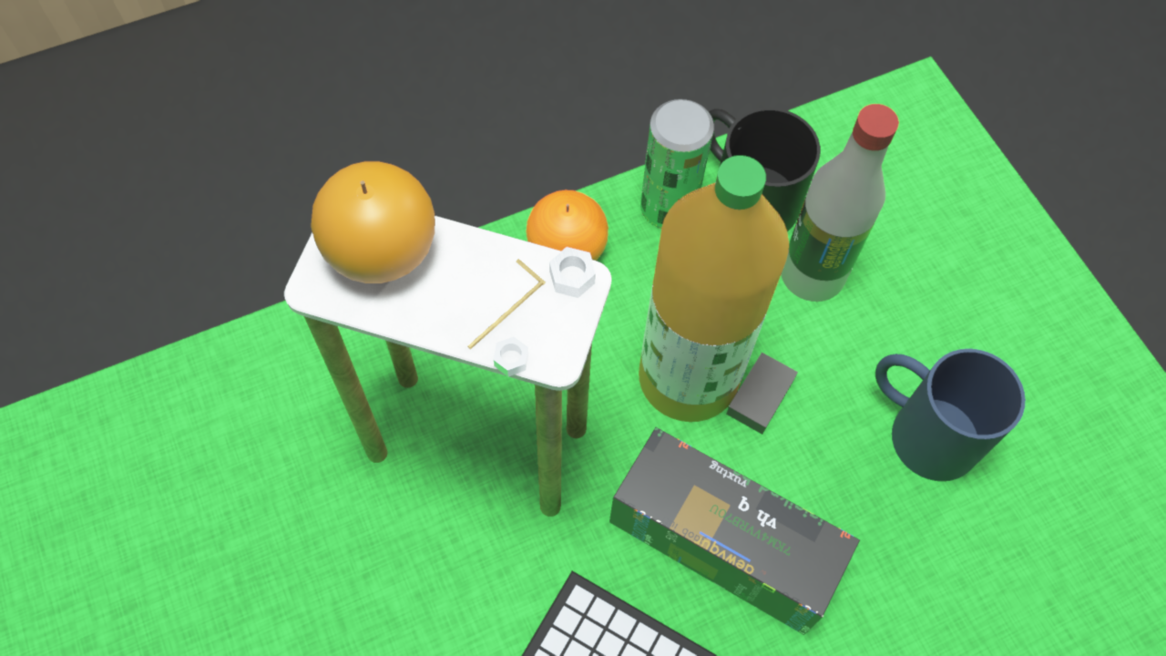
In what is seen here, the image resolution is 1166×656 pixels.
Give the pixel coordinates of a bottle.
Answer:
[710, 292]

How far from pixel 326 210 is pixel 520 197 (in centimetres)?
114.0

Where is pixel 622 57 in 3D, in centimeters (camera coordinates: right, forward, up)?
(6.7, 190.3, 45.8)

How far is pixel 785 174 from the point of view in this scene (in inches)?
41.78

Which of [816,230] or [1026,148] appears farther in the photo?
[1026,148]

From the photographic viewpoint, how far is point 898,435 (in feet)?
3.08

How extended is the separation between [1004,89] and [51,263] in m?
1.56

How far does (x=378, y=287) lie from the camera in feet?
2.28

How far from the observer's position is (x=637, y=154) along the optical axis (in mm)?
1818

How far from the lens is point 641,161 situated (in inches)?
71.33

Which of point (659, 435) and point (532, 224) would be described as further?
point (532, 224)

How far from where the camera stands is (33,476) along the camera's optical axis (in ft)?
3.04

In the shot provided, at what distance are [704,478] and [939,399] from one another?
24.3 cm

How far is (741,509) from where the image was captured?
2.804 feet

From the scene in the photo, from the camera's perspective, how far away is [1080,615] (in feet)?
2.94

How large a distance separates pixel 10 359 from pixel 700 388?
1.19m

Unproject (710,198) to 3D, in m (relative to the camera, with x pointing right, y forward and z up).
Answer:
(0.082, 0.722, 0.084)

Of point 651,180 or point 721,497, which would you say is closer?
point 721,497
